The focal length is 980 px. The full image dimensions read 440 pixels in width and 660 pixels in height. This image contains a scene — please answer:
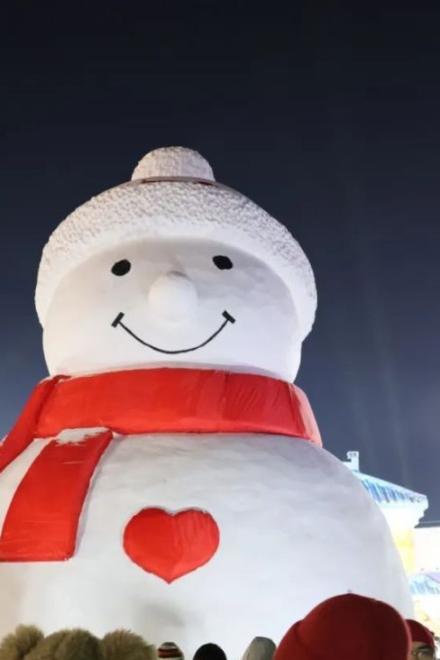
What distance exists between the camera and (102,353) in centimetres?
873

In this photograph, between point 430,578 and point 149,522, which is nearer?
point 149,522

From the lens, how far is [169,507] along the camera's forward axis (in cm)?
759

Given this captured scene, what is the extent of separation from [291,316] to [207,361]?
3.62 feet

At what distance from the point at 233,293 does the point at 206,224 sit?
2.44 ft

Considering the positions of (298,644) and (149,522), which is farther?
(149,522)

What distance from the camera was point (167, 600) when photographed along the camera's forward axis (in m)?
7.29

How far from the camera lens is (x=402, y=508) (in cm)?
2667

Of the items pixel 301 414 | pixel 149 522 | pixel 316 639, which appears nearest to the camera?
pixel 316 639

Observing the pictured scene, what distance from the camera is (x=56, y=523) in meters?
7.42

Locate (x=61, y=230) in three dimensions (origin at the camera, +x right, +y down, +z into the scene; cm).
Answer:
(-154, -97, 947)

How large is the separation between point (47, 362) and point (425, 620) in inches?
503

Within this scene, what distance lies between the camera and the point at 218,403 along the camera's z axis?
8.33 m

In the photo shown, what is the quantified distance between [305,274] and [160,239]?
1.58 metres

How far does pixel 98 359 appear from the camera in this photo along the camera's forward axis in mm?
8759

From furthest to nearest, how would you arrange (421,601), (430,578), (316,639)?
1. (430,578)
2. (421,601)
3. (316,639)

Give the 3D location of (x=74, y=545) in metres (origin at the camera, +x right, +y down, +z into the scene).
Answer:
(-1.11, 1.65, 7.38)

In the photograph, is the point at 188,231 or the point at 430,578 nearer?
the point at 188,231

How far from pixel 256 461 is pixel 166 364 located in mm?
1250

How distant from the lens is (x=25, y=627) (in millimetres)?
1952

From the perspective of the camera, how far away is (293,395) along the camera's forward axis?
352 inches

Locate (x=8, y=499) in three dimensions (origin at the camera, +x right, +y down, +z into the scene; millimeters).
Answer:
(-1765, 1419, 8024)

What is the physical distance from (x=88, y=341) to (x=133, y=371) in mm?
596
